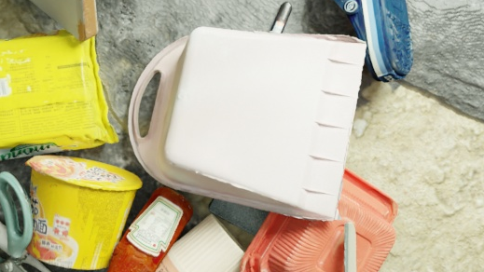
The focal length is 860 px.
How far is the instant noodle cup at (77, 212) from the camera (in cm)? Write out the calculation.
Edge pixels: (30, 186), (141, 186)
Real span ≈ 13.6 cm
Apparent span = 141 - 30 = 111 px
Distance = focal length × real span / apparent span = 860 × 13.6 / 111 = 105.4 cm
